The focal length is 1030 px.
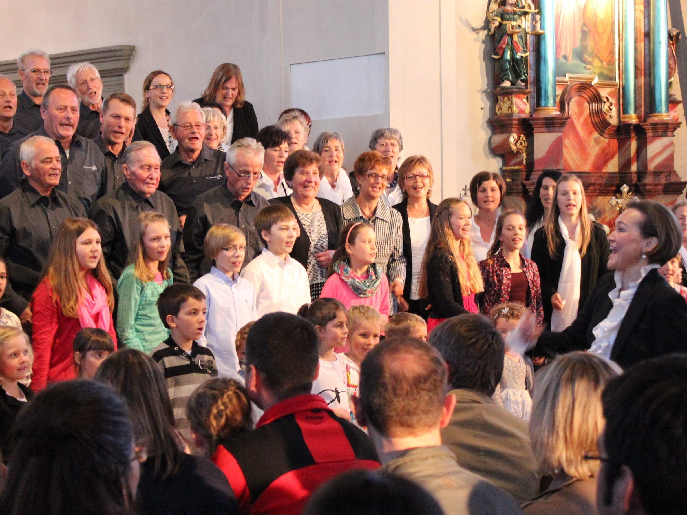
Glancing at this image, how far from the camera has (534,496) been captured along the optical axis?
2765 mm

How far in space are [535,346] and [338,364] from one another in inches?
55.3

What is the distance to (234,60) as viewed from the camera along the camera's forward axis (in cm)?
1072

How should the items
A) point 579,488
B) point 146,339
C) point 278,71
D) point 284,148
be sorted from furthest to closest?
point 278,71 → point 284,148 → point 146,339 → point 579,488

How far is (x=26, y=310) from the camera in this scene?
5088 millimetres

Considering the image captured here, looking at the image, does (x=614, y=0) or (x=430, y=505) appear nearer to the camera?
(x=430, y=505)

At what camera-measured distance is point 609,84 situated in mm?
11301

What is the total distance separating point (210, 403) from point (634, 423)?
163 centimetres

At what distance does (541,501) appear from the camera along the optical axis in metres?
2.36

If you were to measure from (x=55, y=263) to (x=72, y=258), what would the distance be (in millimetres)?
84

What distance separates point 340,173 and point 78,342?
3.33 metres

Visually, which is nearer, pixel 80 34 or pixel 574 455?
pixel 574 455

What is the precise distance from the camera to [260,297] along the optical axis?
5586 mm

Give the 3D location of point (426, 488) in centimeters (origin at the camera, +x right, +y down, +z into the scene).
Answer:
(17, 48, 212)

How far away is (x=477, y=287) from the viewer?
6.13m

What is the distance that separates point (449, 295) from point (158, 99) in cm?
297

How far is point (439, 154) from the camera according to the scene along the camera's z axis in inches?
395

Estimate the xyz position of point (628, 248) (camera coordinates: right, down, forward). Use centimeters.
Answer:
(109, -4, 392)

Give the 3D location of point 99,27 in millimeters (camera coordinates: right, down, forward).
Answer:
(-2853, -2696, 12026)

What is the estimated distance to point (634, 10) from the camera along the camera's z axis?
443 inches

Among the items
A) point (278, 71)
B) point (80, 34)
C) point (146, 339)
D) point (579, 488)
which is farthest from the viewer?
point (80, 34)

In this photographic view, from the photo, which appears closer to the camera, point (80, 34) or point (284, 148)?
point (284, 148)

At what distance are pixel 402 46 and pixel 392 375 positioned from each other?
7838mm
